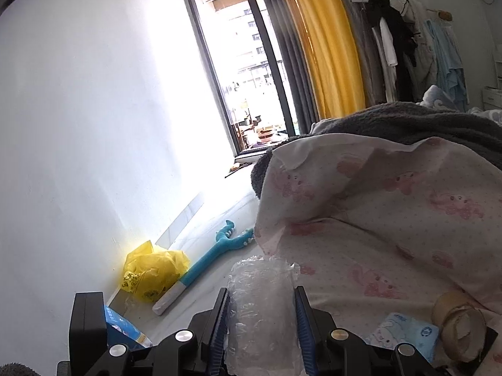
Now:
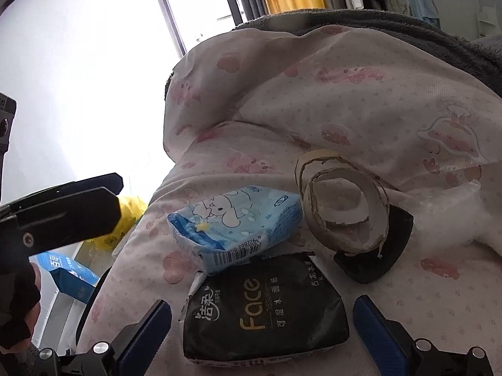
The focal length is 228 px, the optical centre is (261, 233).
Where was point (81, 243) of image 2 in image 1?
[118, 291]
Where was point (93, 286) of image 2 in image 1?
[136, 341]
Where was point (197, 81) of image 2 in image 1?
[310, 178]
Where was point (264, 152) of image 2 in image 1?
[381, 266]
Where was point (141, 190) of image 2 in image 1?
[181, 243]
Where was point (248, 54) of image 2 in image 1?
[367, 162]
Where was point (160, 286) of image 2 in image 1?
out of view
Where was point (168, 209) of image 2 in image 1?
hidden
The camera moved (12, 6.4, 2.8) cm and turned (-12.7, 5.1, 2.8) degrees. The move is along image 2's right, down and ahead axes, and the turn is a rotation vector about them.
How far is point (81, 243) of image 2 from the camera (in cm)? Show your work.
In image 1: (118, 291)
Lens distortion: too large to triangulate
Estimated depth ≈ 84.8 cm
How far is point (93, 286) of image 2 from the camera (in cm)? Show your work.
In image 1: (136, 341)
Lens distortion: too large to triangulate
Estimated depth ≈ 61.0 cm
